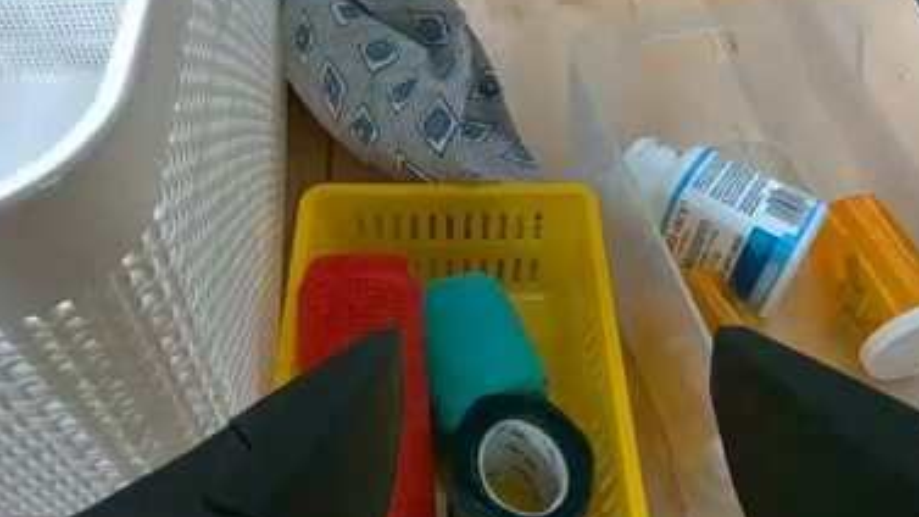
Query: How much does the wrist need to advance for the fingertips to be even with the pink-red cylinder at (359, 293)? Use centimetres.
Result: 14.6
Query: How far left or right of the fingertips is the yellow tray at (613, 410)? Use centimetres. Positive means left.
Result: -2.9
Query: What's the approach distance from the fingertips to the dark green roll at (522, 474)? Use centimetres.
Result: 11.8
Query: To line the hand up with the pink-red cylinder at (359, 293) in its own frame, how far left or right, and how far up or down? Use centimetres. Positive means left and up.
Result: [5.5, -5.9]
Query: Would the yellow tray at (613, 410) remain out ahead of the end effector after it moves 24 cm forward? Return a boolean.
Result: False
